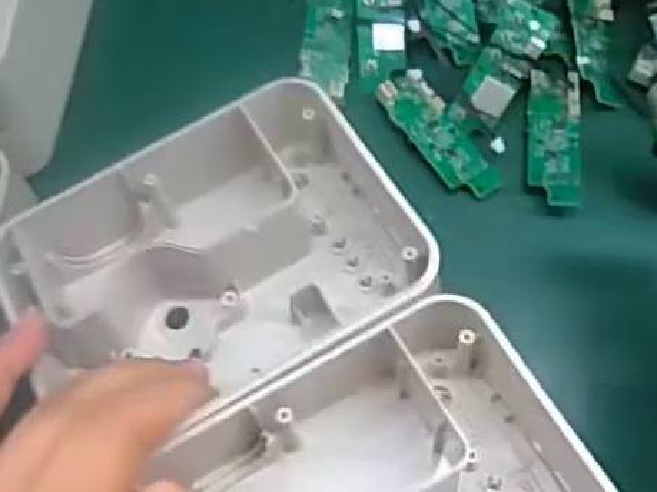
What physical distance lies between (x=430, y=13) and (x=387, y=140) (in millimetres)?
65

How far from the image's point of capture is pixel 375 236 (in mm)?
305

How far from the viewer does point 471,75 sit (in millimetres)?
396

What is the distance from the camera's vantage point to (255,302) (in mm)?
300

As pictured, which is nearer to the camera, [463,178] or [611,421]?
[463,178]

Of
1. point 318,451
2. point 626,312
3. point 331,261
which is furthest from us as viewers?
point 626,312

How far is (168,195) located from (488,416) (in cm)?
13.9

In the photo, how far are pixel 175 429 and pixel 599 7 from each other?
301 mm

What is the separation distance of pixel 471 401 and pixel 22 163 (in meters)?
0.230

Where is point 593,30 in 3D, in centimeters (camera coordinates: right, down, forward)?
(12.7, -10.4, 40.8)

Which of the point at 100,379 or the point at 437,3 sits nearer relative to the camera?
the point at 100,379

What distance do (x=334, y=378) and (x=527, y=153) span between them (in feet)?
0.556

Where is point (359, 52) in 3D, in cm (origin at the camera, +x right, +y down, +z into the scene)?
(1.5, -9.4, 40.9)

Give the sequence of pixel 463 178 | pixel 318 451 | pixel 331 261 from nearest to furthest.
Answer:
pixel 318 451 < pixel 331 261 < pixel 463 178

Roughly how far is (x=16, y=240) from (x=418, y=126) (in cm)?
19.2

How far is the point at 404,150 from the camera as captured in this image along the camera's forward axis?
398 mm

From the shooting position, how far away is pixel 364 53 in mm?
409

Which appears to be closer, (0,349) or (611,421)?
(0,349)

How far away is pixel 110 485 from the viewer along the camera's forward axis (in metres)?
0.222

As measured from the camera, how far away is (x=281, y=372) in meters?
0.249

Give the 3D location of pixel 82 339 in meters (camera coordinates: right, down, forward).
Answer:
(-0.078, 0.030, 0.269)

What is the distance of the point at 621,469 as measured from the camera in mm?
428

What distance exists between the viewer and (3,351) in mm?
252
